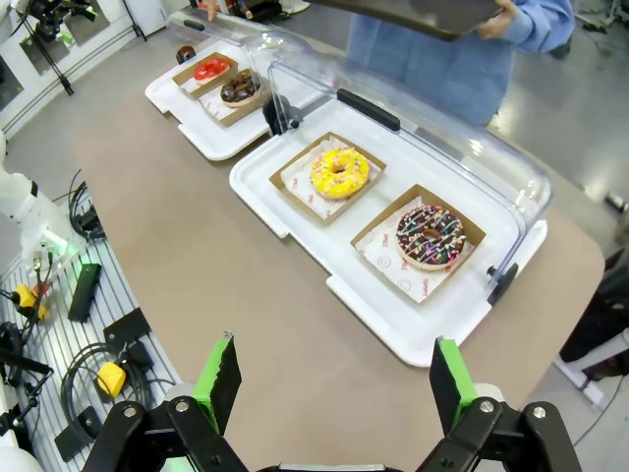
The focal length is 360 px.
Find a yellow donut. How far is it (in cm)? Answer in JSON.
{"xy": [339, 174], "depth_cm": 54.1}
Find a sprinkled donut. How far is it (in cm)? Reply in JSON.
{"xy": [430, 238], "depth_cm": 45.5}
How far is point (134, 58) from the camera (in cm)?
296.7
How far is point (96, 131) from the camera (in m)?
0.824
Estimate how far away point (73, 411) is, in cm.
58.0
